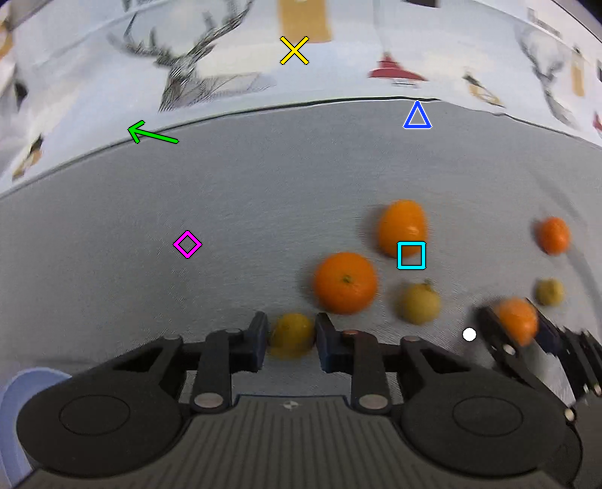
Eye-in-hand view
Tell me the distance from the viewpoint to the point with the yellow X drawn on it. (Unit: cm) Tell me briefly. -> 26.8cm or so.
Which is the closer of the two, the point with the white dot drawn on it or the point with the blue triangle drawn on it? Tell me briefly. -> The nearer one is the point with the white dot drawn on it.
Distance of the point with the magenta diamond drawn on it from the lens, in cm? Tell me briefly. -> Its depth is about 18.5cm.
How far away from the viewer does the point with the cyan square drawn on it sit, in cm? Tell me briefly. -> About 17.2cm from the camera.
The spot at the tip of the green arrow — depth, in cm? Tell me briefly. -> It's roughly 23.0cm from the lens.
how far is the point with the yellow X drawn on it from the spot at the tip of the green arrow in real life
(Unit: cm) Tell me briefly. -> It's about 20.5cm.
